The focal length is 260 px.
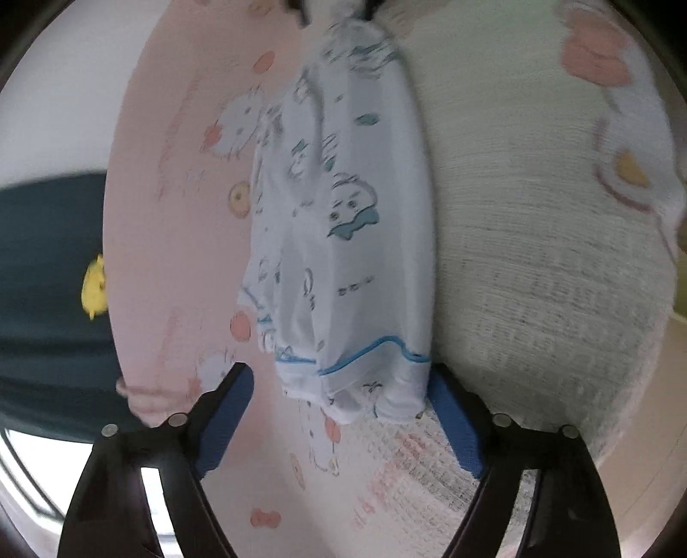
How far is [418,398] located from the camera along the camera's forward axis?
0.108 m

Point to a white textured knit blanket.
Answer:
[536,257]

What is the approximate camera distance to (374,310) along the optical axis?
0.113 meters

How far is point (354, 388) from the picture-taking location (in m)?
0.123

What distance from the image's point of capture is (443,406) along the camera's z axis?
90 millimetres

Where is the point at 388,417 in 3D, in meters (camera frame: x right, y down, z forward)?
(0.024, 0.066, 0.123)

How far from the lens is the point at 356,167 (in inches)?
4.23

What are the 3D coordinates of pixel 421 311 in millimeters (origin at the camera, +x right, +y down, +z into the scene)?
(33, 9, 105)

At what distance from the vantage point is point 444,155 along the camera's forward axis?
0.097m

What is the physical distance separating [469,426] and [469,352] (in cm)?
3.9

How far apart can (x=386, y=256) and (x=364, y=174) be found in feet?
0.122

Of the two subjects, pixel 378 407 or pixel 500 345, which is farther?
pixel 378 407

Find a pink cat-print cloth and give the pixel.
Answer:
(171, 223)

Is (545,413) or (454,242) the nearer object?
(545,413)

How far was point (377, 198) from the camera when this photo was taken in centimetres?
10.8

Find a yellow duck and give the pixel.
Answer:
(94, 287)

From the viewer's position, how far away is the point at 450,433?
0.257ft

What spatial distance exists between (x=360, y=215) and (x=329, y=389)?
8.1cm

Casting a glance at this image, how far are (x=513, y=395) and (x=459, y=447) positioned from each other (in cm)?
3.1
